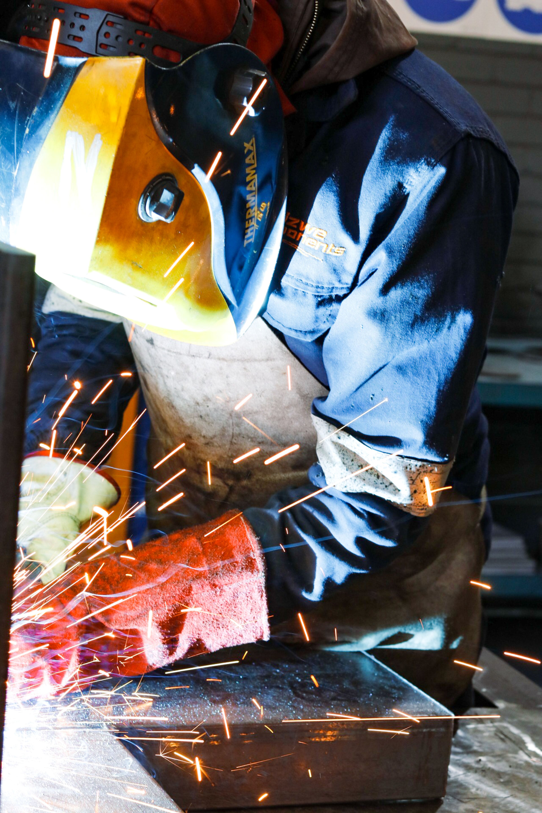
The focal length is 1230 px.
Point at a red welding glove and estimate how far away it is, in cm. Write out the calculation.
Position in the image: (141, 609)
Edges: (10, 665), (263, 565)
Size in the image = sqrt((263 - 10)^2 + (665 - 565)^2) = 272 px
Physical size: about 24.9 cm
Depth = focal length * physical size / size in the image = 1230 * 24.9 / 272 = 112.6 cm
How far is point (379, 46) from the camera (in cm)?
108.8
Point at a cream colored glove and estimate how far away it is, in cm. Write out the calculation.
Position in the image: (58, 508)
Edges: (41, 580), (76, 463)
Size in the image = sqrt((76 - 41)^2 + (580 - 463)^2) = 122 px
Physical size: about 13.0 cm
Depth = focal length * physical size / size in the image = 1230 * 13.0 / 122 = 131.1 cm
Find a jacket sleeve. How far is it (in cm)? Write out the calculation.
Position in the image: (397, 365)
Edges: (280, 619), (488, 144)
Size in the image = sqrt((488 - 280)^2 + (619 - 144)^2) = 519 px
Physical size: about 46.4 cm
Depth = focal length * physical size / size in the image = 1230 * 46.4 / 519 = 110.0 cm
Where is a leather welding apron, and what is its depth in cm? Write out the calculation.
Position in the image: (279, 419)
Edges: (126, 325), (474, 660)
Size in the image = sqrt((474 - 126)^2 + (660 - 325)^2) = 483 px
Physical size: about 52.0 cm
Depth = focal length * physical size / size in the image = 1230 * 52.0 / 483 = 132.4 cm
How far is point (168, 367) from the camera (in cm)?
134.0
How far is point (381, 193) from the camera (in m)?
1.085
